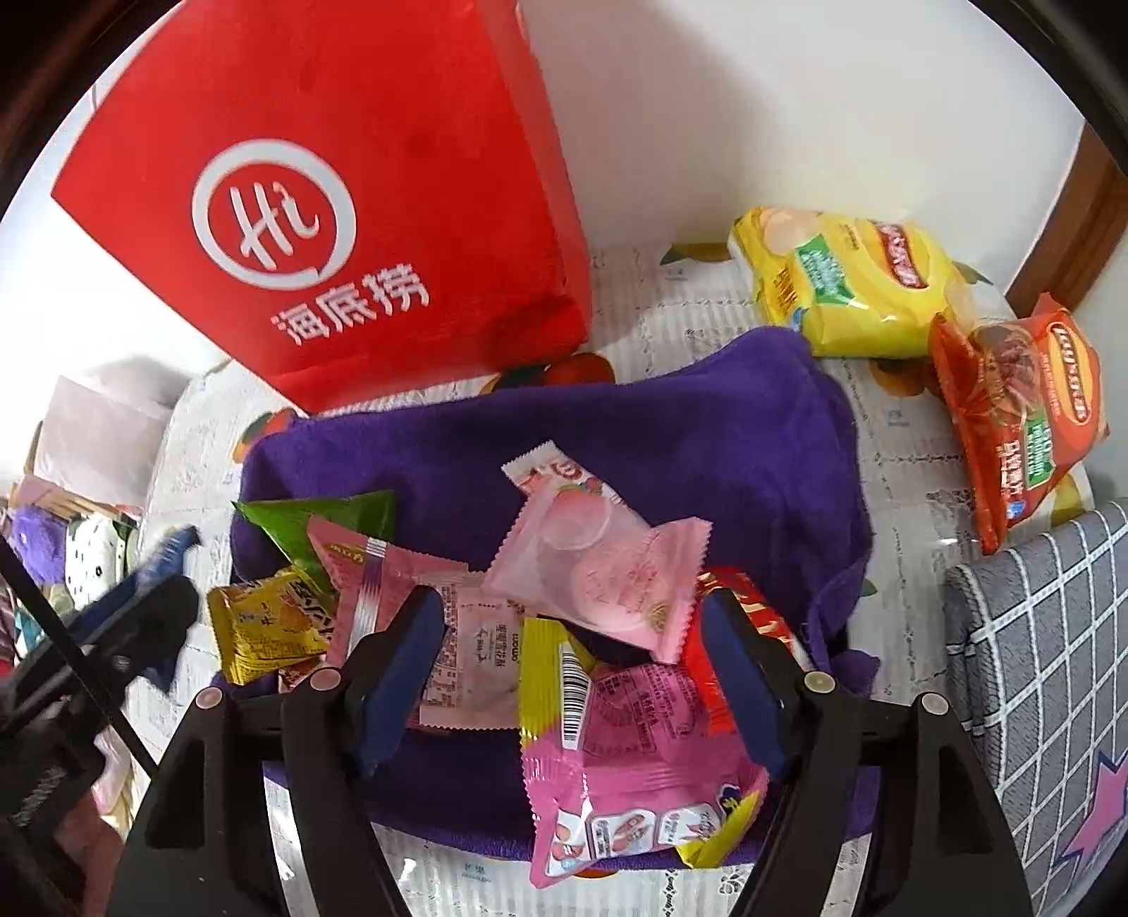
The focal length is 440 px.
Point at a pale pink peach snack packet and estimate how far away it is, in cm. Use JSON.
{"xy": [577, 555], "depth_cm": 15.9}
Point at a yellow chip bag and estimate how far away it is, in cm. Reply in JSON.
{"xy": [863, 288], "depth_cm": 18.3}
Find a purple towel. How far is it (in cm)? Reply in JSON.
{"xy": [746, 441], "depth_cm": 19.2}
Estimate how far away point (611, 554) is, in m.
0.160
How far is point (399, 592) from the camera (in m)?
0.175
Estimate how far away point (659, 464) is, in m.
0.208
